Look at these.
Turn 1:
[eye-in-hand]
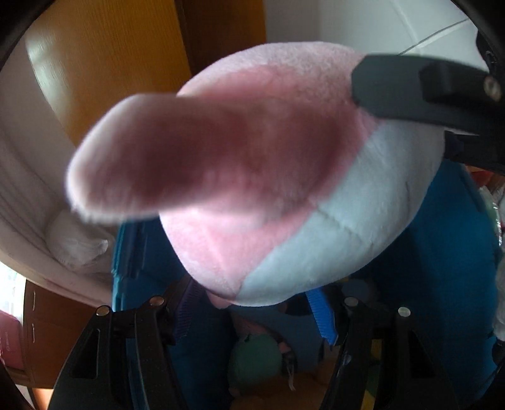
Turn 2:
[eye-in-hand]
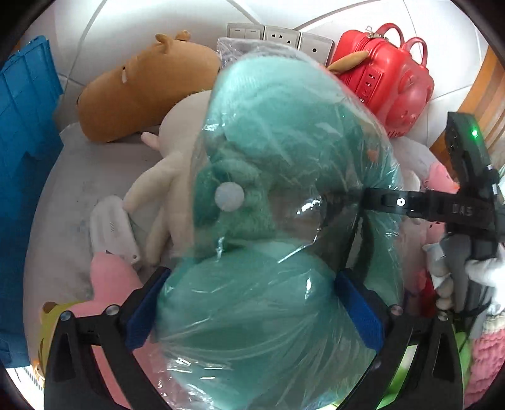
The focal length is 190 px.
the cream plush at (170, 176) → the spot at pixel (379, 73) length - 335 mm
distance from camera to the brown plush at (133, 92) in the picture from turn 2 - 197 mm
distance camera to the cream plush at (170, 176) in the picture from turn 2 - 161 mm
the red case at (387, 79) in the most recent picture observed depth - 194 mm
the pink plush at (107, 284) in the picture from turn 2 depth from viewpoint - 119 mm
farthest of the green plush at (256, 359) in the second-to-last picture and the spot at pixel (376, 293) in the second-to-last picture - The spot at pixel (376, 293) in the second-to-last picture
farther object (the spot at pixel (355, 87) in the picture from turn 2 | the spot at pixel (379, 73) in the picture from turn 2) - The spot at pixel (355, 87) in the picture from turn 2
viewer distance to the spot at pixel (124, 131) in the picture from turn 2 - 256 mm
